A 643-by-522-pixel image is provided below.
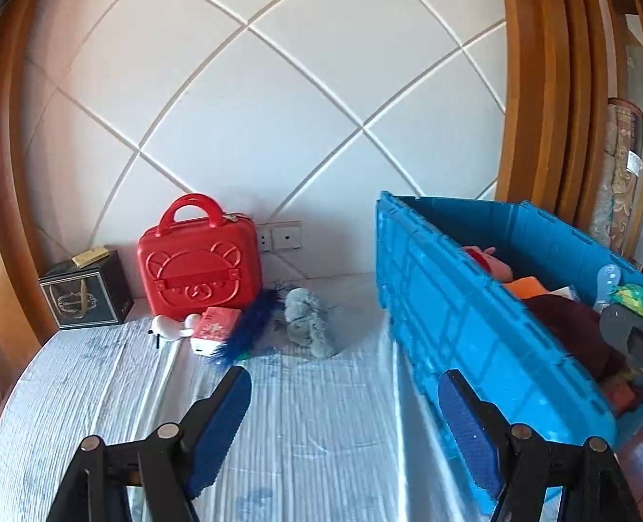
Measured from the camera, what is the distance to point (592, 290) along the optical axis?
1.313 ft

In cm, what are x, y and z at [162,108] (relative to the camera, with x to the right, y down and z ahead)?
(-40.3, -39.3, 59.9)

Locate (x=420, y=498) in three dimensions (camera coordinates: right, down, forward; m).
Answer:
(0.135, 0.331, 0.299)

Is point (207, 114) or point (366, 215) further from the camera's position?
point (366, 215)

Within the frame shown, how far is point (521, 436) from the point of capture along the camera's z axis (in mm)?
59

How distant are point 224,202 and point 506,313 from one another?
69.4 cm

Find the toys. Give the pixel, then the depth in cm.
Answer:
(248, 325), 61.9 cm

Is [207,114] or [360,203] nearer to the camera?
[207,114]

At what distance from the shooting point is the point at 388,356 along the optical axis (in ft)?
1.895

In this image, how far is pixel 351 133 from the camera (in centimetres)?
71.2

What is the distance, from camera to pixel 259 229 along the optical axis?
78.2cm

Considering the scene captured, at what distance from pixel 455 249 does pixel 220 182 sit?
60.3 centimetres

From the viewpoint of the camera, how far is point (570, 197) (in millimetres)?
688

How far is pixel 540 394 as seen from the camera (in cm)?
16.1

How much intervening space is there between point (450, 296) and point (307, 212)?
54.1 cm

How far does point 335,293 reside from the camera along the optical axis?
79.7 cm

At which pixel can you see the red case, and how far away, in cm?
[201,263], 61.6 cm

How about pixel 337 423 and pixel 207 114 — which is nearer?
pixel 337 423

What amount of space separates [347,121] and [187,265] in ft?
1.703
